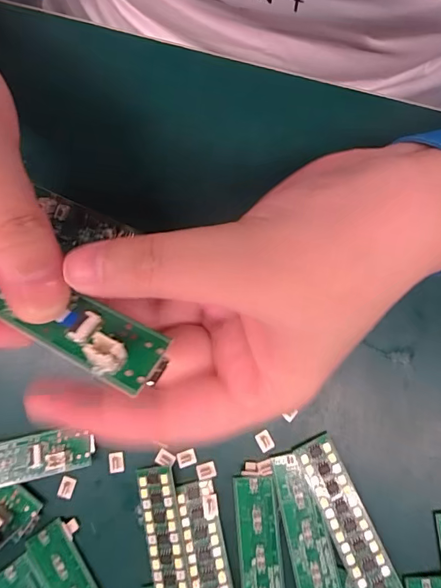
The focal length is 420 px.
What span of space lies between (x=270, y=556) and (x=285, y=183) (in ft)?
0.51

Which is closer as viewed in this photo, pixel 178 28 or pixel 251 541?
pixel 251 541

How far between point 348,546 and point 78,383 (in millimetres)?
134

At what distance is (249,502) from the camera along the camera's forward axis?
0.20 metres

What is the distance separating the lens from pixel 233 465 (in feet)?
0.65

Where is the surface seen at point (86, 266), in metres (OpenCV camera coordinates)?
(-0.037, -0.009, 0.118)

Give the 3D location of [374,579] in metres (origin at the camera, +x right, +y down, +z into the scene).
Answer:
(0.062, 0.112, 0.186)

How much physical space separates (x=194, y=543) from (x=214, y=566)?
1.2 centimetres

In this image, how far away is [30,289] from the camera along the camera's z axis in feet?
0.38

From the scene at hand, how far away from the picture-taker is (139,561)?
0.658 ft

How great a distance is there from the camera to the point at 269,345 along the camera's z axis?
0.403 feet

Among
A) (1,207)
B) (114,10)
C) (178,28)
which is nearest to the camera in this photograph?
(1,207)

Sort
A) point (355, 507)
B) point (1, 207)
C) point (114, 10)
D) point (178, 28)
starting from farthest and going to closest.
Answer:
point (114, 10) > point (178, 28) > point (355, 507) > point (1, 207)

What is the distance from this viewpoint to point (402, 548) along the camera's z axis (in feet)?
0.63

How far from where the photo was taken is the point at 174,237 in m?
0.11

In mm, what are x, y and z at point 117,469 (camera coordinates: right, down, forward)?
(-45, 74, 201)

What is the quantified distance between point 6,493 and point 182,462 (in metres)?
0.08

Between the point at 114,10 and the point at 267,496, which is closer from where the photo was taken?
the point at 267,496

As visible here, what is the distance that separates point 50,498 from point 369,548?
13.7 centimetres

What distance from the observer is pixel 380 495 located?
0.19 m

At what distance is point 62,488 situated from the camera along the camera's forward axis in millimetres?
203

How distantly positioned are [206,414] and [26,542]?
0.419 feet

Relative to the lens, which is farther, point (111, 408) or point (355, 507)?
point (355, 507)
